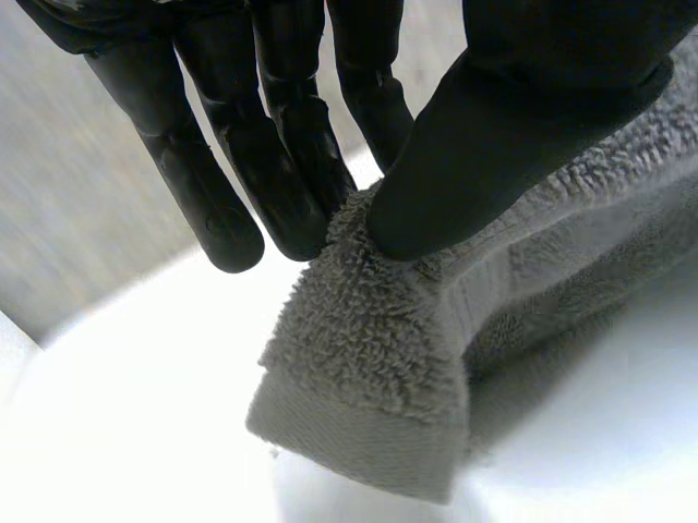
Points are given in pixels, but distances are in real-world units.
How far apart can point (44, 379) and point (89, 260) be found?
0.191 m

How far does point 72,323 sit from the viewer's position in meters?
0.666

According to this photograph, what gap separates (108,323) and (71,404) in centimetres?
15.8

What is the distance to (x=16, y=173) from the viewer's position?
0.587 metres

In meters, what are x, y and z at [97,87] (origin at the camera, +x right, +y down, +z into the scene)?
(-0.350, -0.247, 0.589)

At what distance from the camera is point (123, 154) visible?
2.064ft

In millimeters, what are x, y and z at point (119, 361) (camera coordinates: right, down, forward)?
(-276, 115, 509)

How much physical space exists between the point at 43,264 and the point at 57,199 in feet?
0.335

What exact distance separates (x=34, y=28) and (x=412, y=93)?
56.8cm

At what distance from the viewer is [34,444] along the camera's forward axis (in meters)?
0.439

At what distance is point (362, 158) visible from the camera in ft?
2.431

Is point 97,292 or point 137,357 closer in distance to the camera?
point 137,357

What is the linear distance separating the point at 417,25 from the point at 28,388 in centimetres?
80.5

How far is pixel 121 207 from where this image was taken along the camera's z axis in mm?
651

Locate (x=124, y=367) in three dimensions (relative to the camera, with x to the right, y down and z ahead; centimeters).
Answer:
(-25.9, 11.8, 49.0)

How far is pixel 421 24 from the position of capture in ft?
2.429

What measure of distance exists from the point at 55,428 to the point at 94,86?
0.445 meters

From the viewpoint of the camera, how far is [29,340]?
63.8 centimetres

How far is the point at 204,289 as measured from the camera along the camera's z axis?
1.882 feet
